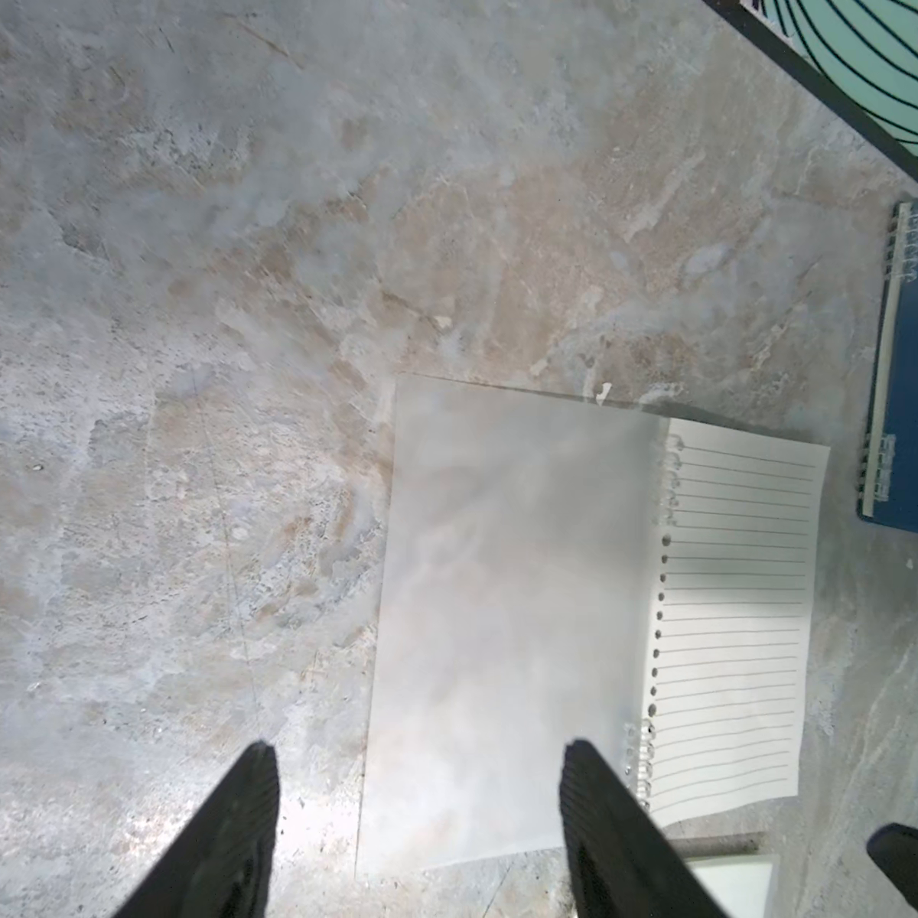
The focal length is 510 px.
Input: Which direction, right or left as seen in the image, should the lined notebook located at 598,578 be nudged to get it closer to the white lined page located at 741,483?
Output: right
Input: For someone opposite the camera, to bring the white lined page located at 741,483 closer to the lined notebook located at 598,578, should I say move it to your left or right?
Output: right
